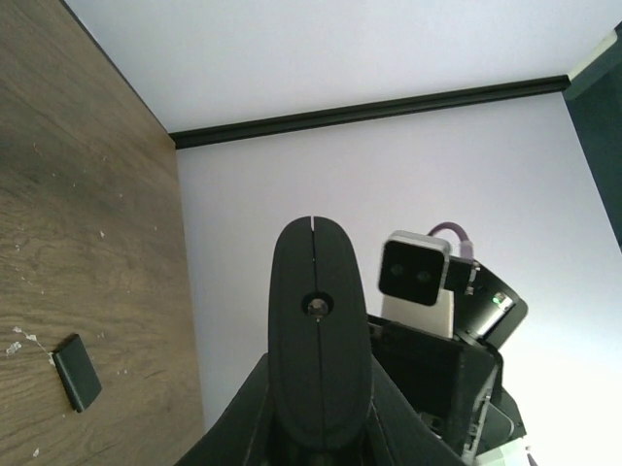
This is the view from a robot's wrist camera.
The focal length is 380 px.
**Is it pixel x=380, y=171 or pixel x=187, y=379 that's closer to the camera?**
pixel x=187, y=379

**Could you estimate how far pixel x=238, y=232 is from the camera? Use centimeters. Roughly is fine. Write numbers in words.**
eighty-three centimetres

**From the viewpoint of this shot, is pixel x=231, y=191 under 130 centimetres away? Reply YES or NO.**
YES

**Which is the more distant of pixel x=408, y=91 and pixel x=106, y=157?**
pixel x=408, y=91

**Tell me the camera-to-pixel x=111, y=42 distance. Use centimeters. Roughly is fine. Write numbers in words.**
fifty-seven centimetres

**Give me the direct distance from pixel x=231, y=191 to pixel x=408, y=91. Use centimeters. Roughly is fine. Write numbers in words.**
forty-six centimetres

